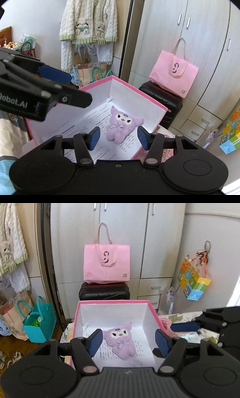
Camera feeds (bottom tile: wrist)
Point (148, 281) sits 115.0 cm from the camera.
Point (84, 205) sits 68.1 cm from the camera.
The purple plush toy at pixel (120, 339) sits 34.0 cm from the camera.
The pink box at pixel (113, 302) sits 36.5 cm from the camera.
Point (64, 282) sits 96.9 cm from the camera.
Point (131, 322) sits 40.4 cm from the camera.
